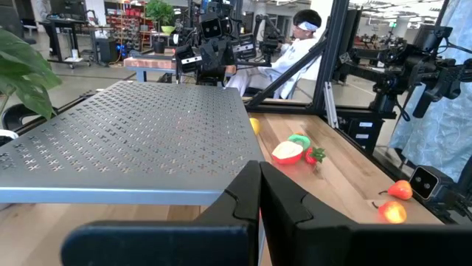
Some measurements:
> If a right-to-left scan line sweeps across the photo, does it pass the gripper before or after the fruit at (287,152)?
after
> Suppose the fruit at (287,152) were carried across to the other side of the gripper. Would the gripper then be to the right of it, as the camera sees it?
yes
